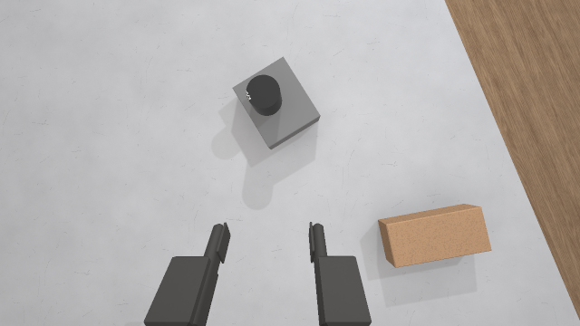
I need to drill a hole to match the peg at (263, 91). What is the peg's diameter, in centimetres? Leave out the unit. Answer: 3
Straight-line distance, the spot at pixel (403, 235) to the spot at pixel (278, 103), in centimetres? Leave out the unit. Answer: 17
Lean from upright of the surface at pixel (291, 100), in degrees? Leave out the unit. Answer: 90
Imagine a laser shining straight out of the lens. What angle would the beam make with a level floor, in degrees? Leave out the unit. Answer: 87
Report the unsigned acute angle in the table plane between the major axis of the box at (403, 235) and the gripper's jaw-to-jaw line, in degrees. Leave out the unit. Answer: 11
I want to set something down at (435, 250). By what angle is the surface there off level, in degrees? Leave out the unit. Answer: 0
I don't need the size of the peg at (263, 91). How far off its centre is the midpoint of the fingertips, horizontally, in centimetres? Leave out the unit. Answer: 10
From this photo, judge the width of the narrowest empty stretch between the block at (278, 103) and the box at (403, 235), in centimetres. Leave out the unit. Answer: 12
